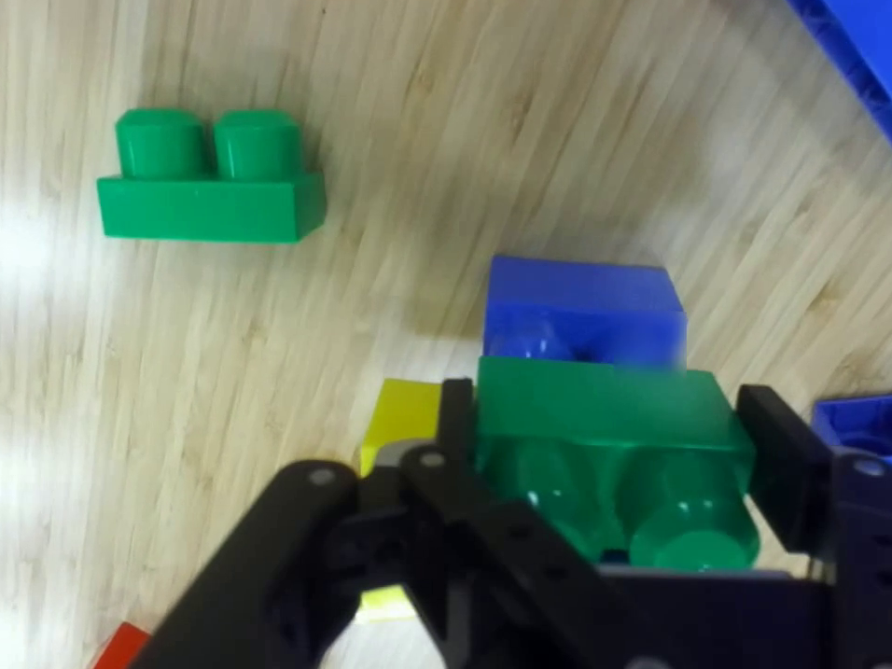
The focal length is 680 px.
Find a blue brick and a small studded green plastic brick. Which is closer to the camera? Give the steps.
Blue brick: pixel (594, 313), depth: about 20.9 cm
Small studded green plastic brick: pixel (615, 443), depth: about 15.6 cm
Compare the depths: 15.6 < 20.9
Closer: small studded green plastic brick
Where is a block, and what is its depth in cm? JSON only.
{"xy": [242, 199], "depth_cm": 20.4}
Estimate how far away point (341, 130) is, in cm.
22.6
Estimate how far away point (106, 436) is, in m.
0.291
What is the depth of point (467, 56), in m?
0.213
